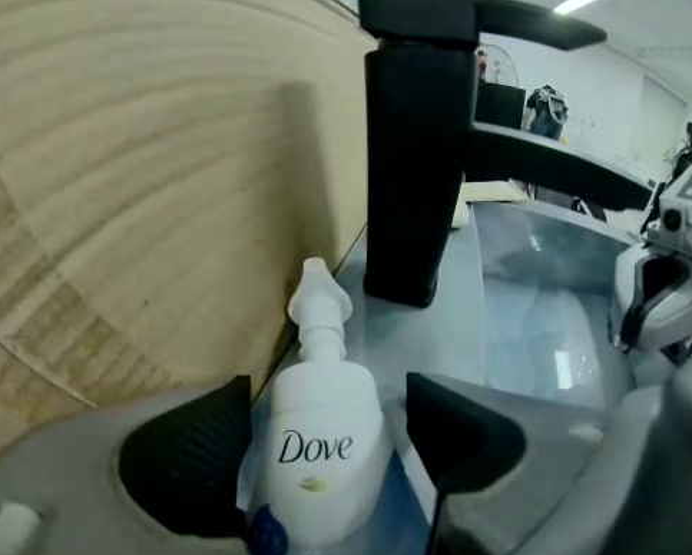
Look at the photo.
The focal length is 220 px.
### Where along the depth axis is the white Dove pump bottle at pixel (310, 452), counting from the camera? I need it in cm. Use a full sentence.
From where the picture was taken, the white Dove pump bottle at pixel (310, 452) is about 5.8 cm away.

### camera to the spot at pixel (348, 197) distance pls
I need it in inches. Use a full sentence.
The camera is separated from the spot at pixel (348, 197) by 6.4 in.

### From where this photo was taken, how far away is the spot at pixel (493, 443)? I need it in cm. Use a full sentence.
The camera is separated from the spot at pixel (493, 443) by 4.0 cm.

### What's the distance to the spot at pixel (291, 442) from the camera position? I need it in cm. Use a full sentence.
Along the camera's viewing axis, the spot at pixel (291, 442) is 6.0 cm out.

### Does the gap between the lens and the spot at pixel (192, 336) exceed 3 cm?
yep

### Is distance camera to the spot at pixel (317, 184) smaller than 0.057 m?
nope

